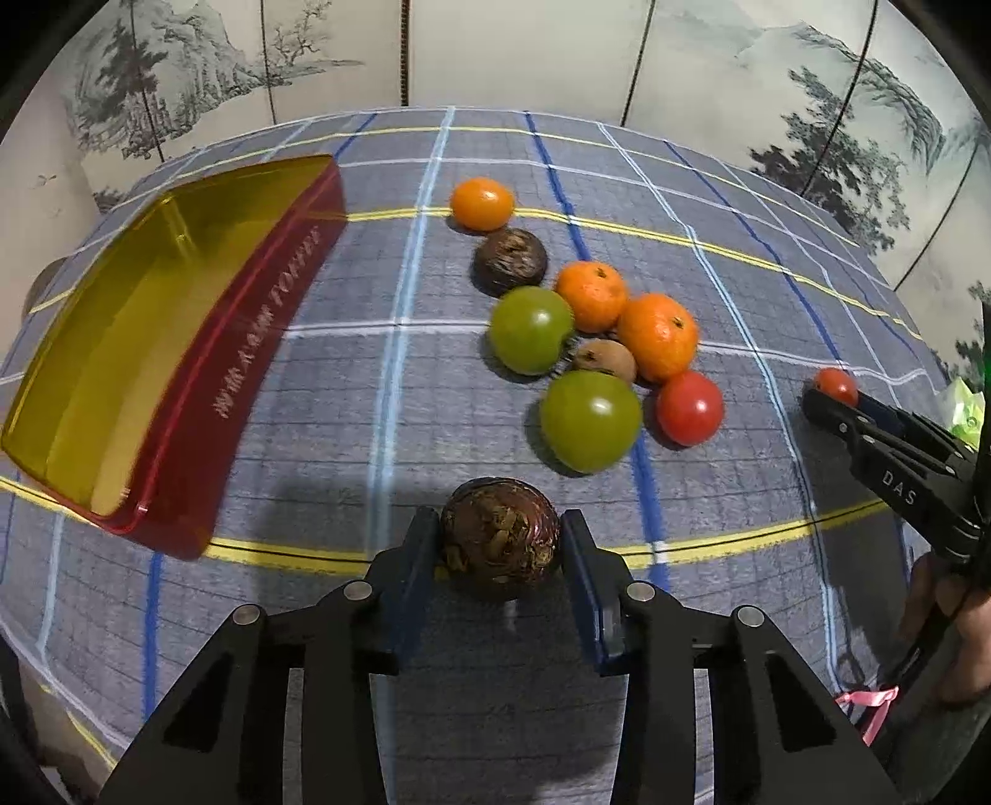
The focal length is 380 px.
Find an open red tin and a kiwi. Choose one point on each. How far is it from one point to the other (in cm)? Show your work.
Open red tin: pixel (248, 347), depth ≈ 13.5 cm
Kiwi: pixel (603, 360), depth ≈ 14.6 cm
Difference across the image ≈ 14.8 cm
Depth difference = 14.6 − 13.5 = 1.1 cm
Distance = √(difference across the image² + depth difference²) = √(14.8² + 1.1²) = 14.8 cm
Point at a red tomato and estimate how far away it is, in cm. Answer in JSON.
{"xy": [688, 407], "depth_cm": 13.7}
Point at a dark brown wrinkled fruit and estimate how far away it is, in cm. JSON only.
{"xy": [502, 548], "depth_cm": 10.2}
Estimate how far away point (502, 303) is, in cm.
14.8
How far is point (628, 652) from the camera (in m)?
0.061
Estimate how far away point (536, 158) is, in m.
0.299
